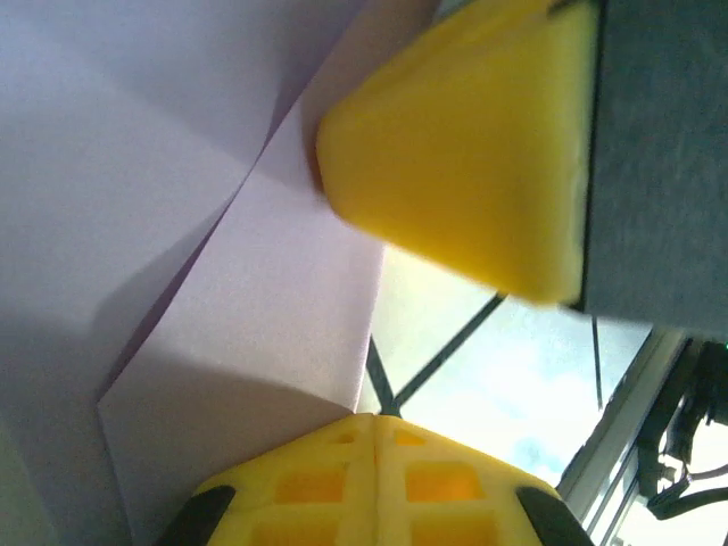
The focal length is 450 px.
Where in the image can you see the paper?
(240, 296)

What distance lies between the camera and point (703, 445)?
286mm

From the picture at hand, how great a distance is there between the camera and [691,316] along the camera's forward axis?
55mm

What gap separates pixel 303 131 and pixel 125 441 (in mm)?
53

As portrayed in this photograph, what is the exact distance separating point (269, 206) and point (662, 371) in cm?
27.0

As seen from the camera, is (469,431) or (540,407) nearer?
(469,431)

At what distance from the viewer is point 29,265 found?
52 mm

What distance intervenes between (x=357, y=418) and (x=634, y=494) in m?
0.257

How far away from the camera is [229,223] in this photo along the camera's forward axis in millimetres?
67

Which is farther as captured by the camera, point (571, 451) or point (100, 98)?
point (571, 451)

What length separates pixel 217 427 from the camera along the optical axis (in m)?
0.071

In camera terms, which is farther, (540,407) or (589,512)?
(589,512)

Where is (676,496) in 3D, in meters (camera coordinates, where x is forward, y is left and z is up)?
(0.259, -0.183, -0.128)

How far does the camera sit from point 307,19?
70mm

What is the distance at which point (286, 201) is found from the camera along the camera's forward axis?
72 mm

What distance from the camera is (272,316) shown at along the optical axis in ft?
0.244

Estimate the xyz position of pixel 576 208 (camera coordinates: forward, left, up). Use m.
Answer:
(0.049, -0.023, 0.007)
